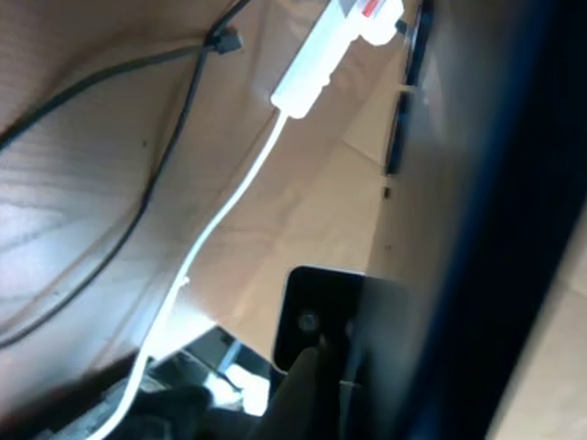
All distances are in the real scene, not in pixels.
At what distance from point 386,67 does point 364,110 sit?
3.40 inches

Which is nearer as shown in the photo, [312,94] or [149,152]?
[149,152]

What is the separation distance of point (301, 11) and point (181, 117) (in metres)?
0.154

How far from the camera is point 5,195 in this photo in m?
0.272

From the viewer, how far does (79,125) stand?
285 mm

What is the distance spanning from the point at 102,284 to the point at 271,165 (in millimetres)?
268

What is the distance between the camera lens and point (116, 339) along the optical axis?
0.541 meters

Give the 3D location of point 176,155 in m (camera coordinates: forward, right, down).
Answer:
(0.404, -0.087, -0.049)

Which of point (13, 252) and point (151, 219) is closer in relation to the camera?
point (13, 252)

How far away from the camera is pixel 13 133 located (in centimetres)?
24.9

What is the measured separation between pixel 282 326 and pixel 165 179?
0.811ft

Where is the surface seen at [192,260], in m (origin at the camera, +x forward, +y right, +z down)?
(0.598, -0.110, 0.044)

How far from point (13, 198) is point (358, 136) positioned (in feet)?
2.352

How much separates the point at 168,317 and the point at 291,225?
0.369 metres

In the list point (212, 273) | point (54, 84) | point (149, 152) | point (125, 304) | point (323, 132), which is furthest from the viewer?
point (323, 132)

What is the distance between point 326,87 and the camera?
65.3cm

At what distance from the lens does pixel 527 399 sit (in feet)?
2.808

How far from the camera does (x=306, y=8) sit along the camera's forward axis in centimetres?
44.0

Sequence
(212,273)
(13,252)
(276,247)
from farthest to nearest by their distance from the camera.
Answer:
1. (276,247)
2. (212,273)
3. (13,252)

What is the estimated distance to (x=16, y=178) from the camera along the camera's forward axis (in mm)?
271

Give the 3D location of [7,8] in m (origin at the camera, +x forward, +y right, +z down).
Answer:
(0.205, -0.106, -0.079)

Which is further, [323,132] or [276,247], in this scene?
[276,247]

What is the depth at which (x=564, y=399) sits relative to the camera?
83.8 cm
